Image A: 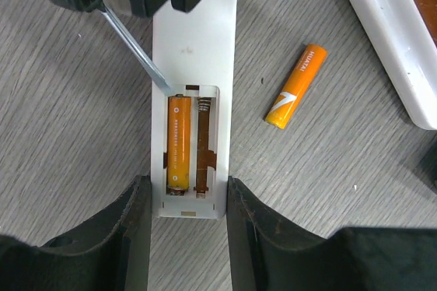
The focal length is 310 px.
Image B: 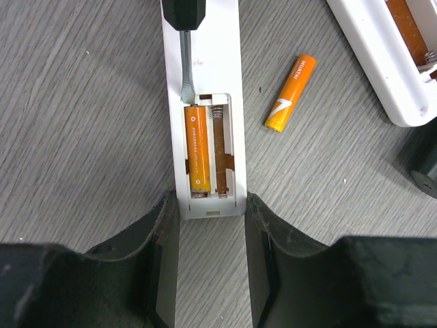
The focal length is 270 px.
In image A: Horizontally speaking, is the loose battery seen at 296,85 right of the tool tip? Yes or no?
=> yes
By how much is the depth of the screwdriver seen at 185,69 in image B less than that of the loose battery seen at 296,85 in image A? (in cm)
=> 3.7 cm
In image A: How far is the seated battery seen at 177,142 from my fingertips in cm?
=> 2.3 cm
